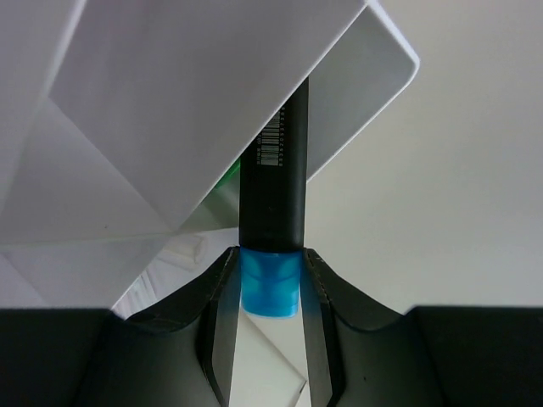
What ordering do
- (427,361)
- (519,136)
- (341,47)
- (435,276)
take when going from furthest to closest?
1. (435,276)
2. (519,136)
3. (341,47)
4. (427,361)

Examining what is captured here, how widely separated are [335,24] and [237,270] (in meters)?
0.089

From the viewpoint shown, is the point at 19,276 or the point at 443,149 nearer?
the point at 19,276

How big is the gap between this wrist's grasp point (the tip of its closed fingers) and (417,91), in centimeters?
18.1

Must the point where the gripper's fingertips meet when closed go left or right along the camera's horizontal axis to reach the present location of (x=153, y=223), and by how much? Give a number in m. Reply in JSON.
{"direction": "left", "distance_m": 0.041}

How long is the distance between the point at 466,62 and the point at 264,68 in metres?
0.195

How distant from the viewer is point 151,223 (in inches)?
4.63

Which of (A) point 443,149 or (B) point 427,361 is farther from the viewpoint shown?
(A) point 443,149

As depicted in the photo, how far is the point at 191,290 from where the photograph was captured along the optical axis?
90 mm

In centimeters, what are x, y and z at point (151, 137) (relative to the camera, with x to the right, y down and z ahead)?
(-3.7, -2.1, 10.6)

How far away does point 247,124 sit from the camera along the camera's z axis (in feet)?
0.313

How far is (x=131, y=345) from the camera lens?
1.71 inches

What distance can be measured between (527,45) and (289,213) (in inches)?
7.51

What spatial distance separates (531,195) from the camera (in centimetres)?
24.0

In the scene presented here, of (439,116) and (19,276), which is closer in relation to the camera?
(19,276)

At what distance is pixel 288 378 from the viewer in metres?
0.647

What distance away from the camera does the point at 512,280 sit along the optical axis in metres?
0.285

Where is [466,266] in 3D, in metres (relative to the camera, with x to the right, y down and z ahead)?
(0.182, 0.059, 0.305)

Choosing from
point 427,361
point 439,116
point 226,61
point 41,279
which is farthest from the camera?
point 439,116

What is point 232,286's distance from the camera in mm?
111

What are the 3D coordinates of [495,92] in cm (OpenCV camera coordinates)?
(15.0, -7.3, 21.9)

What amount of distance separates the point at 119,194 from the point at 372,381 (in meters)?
0.097

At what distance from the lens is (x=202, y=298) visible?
0.273 ft

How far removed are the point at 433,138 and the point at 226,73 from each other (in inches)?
8.65

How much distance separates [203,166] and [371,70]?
0.068 m

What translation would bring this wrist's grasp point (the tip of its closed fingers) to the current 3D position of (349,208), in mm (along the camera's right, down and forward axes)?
(85, -14, 201)

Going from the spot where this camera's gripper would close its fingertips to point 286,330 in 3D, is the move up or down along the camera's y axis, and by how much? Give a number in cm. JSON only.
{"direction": "down", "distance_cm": 21.0}
